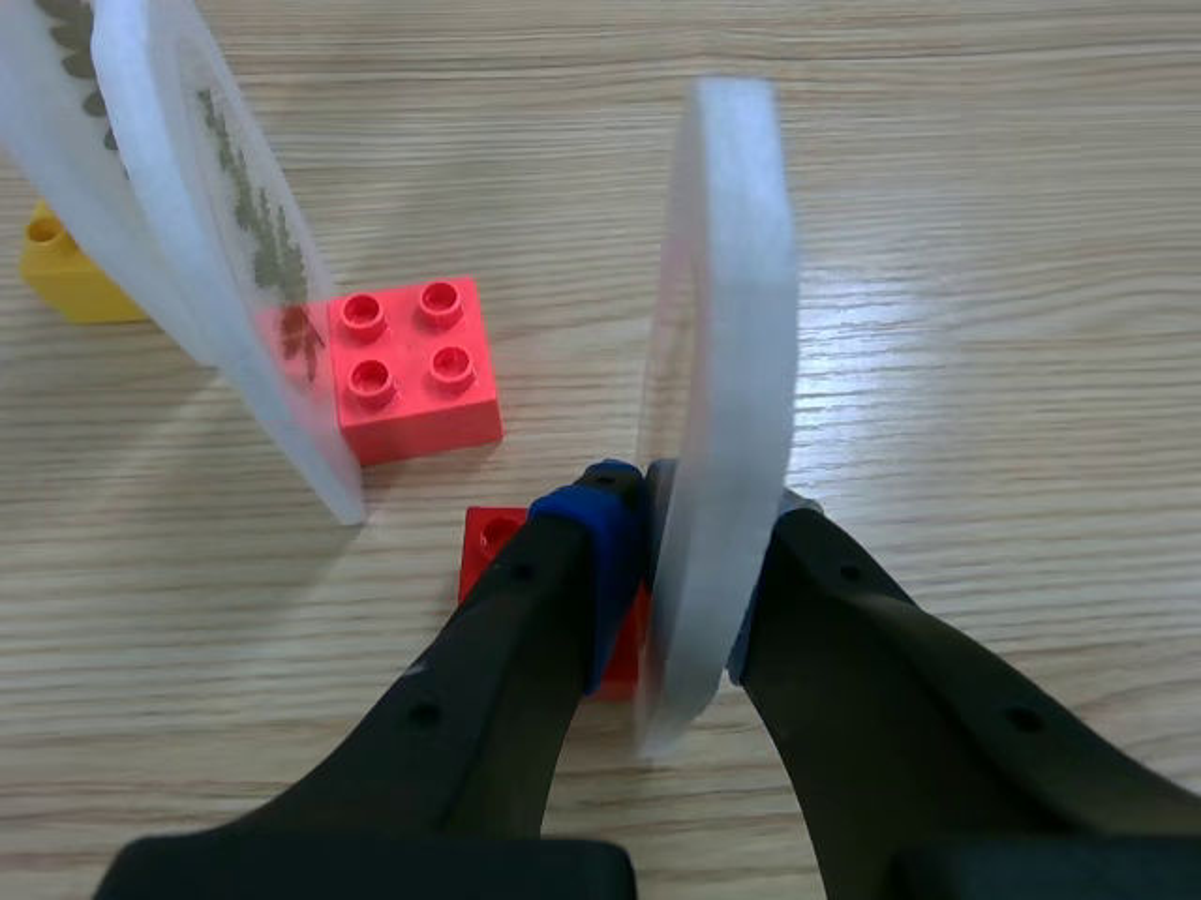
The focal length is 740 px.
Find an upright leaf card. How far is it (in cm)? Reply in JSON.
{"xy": [723, 319], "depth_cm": 8.3}
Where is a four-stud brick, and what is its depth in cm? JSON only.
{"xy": [415, 366], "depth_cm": 14.9}
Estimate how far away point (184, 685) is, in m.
0.144
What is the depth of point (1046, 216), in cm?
20.4
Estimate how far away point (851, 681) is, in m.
0.105
